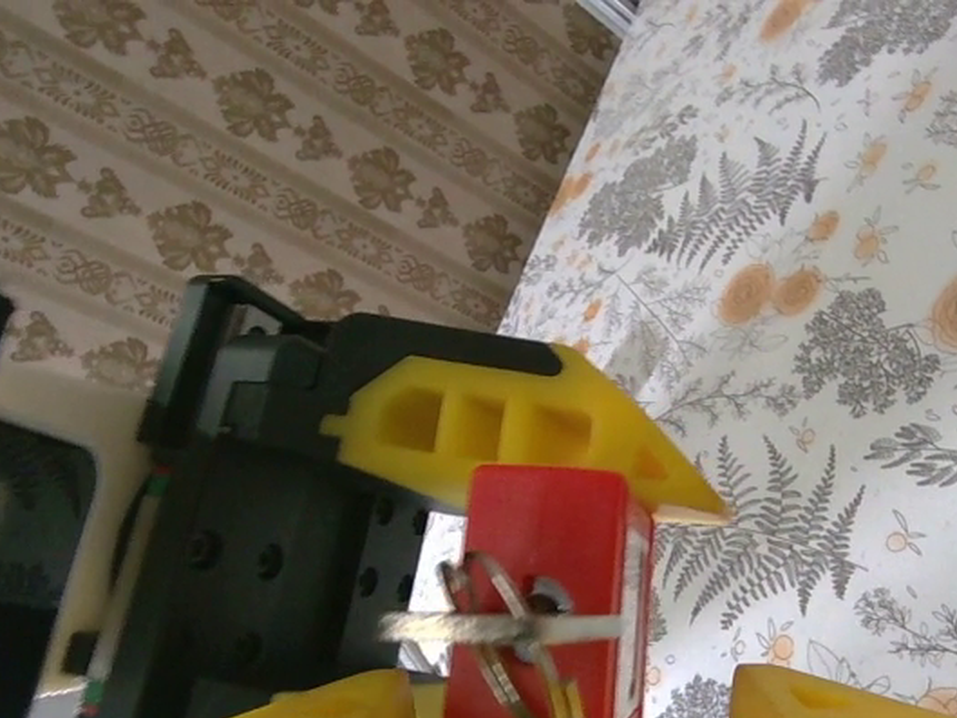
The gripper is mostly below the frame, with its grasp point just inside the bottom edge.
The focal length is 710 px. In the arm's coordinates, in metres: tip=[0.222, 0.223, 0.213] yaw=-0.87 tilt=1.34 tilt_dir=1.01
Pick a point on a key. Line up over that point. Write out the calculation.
Key: at (503, 630)
Going straight down, the gripper lands at: (573, 702)
Offset right in the picture ≈ 0.011 m (measured in the arm's xy plane; from this camera angle, the point appears left of the landing spot)
Offset up in the picture ≈ 0.000 m
Picture right, in the arm's axes = (cos(yaw), sin(yaw)) = (cos(-0.87), sin(-0.87)) = (0.645, -0.764)
Picture up, in the arm's axes = (-sin(yaw), cos(yaw)) = (0.764, 0.645)
Move = offset right × picture right + offset up × picture up = 0.011 × (0.645, -0.764) + 0.000 × (0.764, 0.645) = (0.007, -0.008) m
New position = tip + move = (0.222, 0.223) + (0.007, -0.008) = (0.229, 0.215) m
Distance to move = √(0.007² + (-0.008)²) = 0.011 m
Lined up before moving (within 0.02 m)? 0.011 < 0.02, so yes
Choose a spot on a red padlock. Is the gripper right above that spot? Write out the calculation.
Red padlock: at (543, 525)
Going straight down, the gripper lands at: (573, 702)
Offset right in the picture ≈ 0.014 m (measured in the arm's xy plane; from this camera angle, the point appears left of the landing spot)
Offset up in the picture ≈ 0.015 m
Picture right, in the arm's axes = (cos(yaw), sin(yaw)) = (cos(-0.87), sin(-0.87)) = (0.645, -0.764)
Picture up, in the arm's axes = (-sin(yaw), cos(yaw)) = (0.764, 0.645)
Move = offset right × picture right + offset up × picture up = 0.014 × (0.645, -0.764) + 0.015 × (0.764, 0.645) = (0.020, -0.001) m
New position = tip + move = (0.222, 0.223) + (0.020, -0.001) = (0.242, 0.222) m
Distance to move = √(0.020² + (-0.001)²) = 0.02002 m
Lined up (within 0.02 m)? 0.02002 ≥ 0.02, so no
